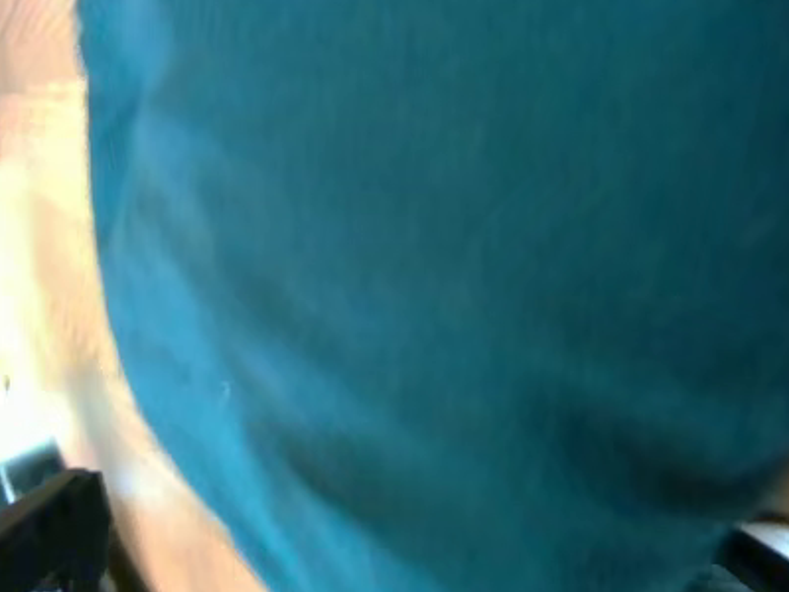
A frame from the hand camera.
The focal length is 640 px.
In the wrist camera view, aligning the jaws with the dark garment at (533,166) takes a move of 0.9 in to the right and 2.0 in up.
Measured from the camera, the dark garment at (533,166) is 3.1 in away.
